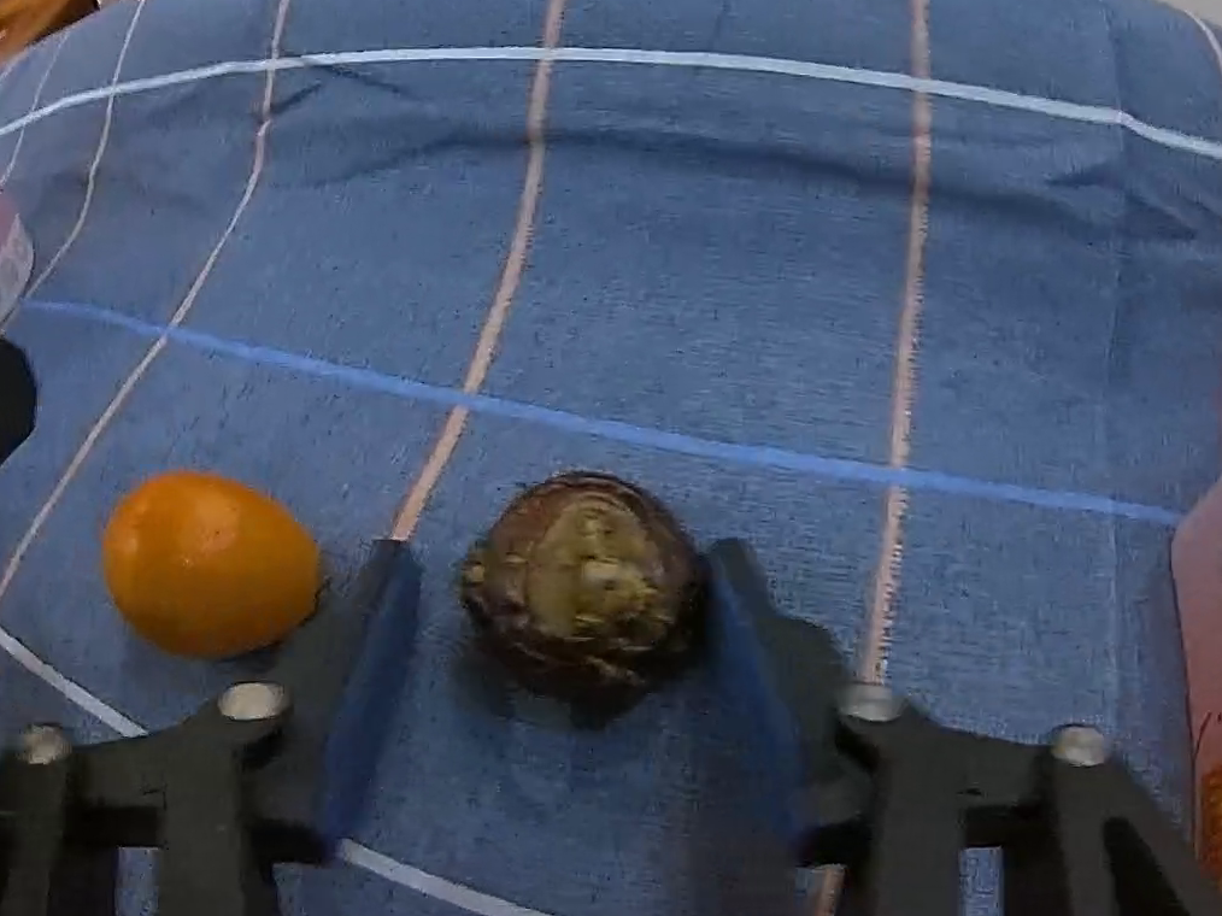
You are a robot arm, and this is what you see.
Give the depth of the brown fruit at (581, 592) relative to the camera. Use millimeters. 105
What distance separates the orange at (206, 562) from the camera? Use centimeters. 11.1
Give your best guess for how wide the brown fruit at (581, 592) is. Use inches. 1.4
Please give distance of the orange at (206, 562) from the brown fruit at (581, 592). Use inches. 2.4
